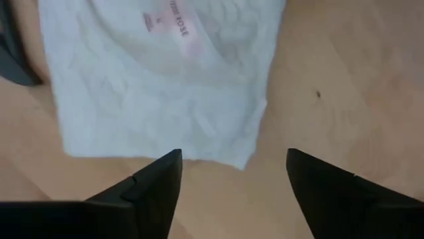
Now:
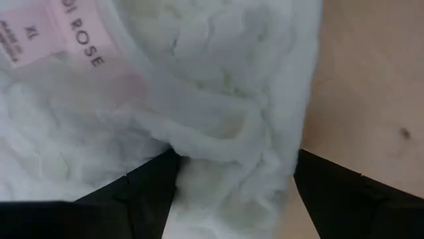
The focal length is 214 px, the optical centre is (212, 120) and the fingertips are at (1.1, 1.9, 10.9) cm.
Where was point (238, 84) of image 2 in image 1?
[240, 59]
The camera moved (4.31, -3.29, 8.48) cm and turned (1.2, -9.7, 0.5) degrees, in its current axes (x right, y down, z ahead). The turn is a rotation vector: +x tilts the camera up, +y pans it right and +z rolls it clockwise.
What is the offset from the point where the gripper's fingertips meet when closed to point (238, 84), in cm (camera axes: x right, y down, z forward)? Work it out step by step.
Same point in image 1: (240, 59)
Lens distortion: small
With the camera's turn undone = (240, 59) rotated by (-1.2, 9.7, -0.5) degrees = (277, 61)
Parallax in x = 277 - 238 = 39 px
Pixels from centre = 277 - 212 = 65 px
Depth = (focal length * move right - pixels from centre * move ahead) / parallax = (214 * 4.31 - 65 * 8.48) / 39 = (922.34 - 551.2) / 39 = 371.14 / 39 = 9.5 cm
Right of the camera = (x - centre x) * depth / focal length = (238 - 212) * 9.5 / 214 = 1.2 cm
Down from the camera = (y - centre y) * depth / focal length = (84 - 120) * 9.5 / 214 = -1.6 cm
From the fingertips = (right, down, depth) - fingertips = (1.2, -1.6, 9.5) - (1.1, 1.9, 10.9) = (0.1, -3.5, -1.4) cm
If I closed now, would that point be between the fingertips? no
